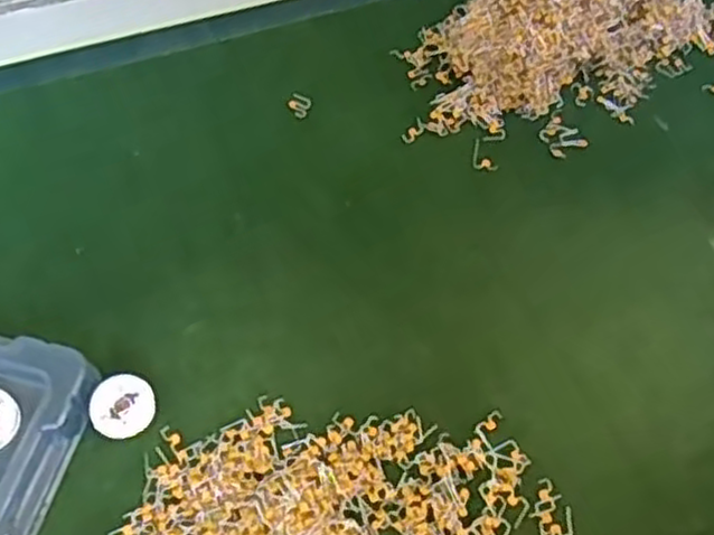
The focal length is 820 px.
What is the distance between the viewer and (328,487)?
305 mm

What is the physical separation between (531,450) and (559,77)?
0.606 ft

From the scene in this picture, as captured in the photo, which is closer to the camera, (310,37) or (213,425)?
(213,425)

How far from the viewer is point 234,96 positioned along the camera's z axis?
403 millimetres

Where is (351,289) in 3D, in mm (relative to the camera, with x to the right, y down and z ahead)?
(-2, 9, 350)

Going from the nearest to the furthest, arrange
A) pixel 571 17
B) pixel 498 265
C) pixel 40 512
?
1. pixel 40 512
2. pixel 498 265
3. pixel 571 17

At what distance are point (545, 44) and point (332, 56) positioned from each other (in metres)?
0.109

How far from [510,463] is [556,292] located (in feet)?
0.259

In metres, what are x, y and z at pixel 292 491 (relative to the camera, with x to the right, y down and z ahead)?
(-0.023, 0.080, 0.302)

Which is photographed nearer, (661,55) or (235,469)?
(235,469)

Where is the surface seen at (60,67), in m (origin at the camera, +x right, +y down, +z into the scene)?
(-0.151, -0.102, 0.414)

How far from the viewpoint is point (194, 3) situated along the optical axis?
44.0 cm

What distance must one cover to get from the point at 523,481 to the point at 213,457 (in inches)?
4.59

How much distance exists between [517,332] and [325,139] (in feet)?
0.432

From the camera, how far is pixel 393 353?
33.7cm

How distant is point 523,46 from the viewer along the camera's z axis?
0.385 metres

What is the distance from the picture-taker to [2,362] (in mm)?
319

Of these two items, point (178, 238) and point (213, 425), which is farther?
point (178, 238)

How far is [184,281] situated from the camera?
0.354 metres

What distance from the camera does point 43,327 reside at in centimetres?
33.6

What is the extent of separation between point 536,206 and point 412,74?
9.8 cm

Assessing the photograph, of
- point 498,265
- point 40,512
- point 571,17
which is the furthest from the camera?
point 571,17

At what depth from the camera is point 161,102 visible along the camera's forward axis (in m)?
0.401
